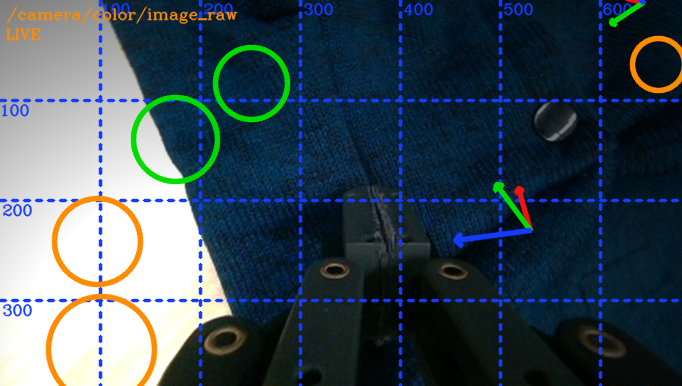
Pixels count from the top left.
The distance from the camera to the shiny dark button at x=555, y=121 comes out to 13 cm.
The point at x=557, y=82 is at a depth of 13 cm.
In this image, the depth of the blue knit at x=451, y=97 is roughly 12 cm.
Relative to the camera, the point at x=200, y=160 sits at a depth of 10 cm.
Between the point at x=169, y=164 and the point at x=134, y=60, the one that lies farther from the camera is the point at x=134, y=60.
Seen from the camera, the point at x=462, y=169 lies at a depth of 11 cm.
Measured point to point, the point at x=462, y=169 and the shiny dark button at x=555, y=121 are 4 cm apart.
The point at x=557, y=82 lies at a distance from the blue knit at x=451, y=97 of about 4 cm.
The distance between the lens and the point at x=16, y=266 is 11 cm.
